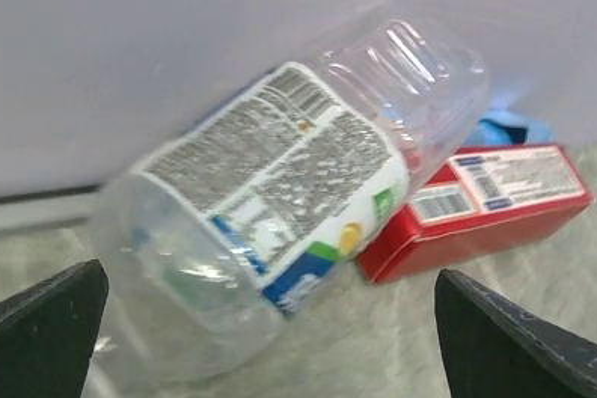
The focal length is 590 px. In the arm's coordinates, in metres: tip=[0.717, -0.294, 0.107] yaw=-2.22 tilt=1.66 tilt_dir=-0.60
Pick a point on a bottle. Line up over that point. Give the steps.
Bottle: pixel (217, 234)
Going straight down, the gripper lands at: (235, 315)
Offset right in the picture ≈ -0.012 m
Offset up in the picture ≈ 0.015 m
Picture right, in the arm's axes = (cos(yaw), sin(yaw)) = (cos(-2.22), sin(-2.22)) = (-0.605, -0.797)
Picture up, in the arm's axes = (-sin(yaw), cos(yaw)) = (0.797, -0.605)
Move = offset right × picture right + offset up × picture up = -0.012 × (-0.605, -0.797) + 0.015 × (0.797, -0.605) = (0.019, 0.000) m
Goal = tip + move = (0.717, -0.294) + (0.019, 0.000) = (0.736, -0.294) m
Distance to move = √(0.019² + 0.000²) = 0.019 m
Lined up before moving (within 0.02 m)? 0.019 < 0.02, so yes
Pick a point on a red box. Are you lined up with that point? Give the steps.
Red box: pixel (495, 198)
Going straight down, the gripper lands at: (235, 315)
Offset right in the picture ≈ 0.142 m
Offset up in the picture ≈ 0.130 m
Picture right, in the arm's axes = (cos(yaw), sin(yaw)) = (cos(-2.22), sin(-2.22)) = (-0.605, -0.797)
Picture up, in the arm's axes = (-sin(yaw), cos(yaw)) = (0.797, -0.605)
Move = offset right × picture right + offset up × picture up = 0.142 × (-0.605, -0.797) + 0.130 × (0.797, -0.605) = (0.018, -0.192) m
Goal = tip + move = (0.717, -0.294) + (0.018, -0.192) = (0.735, -0.486) m
Distance to move = √(0.018² + (-0.192)²) = 0.193 m
Lined up (within 0.02 m)? 0.193 ≥ 0.02, so no
